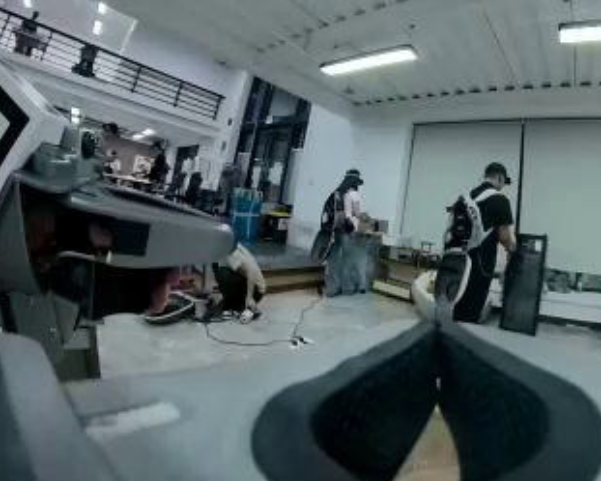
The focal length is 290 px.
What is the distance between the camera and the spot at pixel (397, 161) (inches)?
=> 169.8 in.
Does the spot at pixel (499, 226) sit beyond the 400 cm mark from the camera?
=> No.
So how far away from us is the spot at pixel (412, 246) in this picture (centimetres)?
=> 401.6 cm.
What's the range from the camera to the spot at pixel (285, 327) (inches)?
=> 114.3 in.
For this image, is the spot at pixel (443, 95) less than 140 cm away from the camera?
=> No.
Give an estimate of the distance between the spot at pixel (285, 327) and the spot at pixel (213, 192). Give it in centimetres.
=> 679.0 cm.
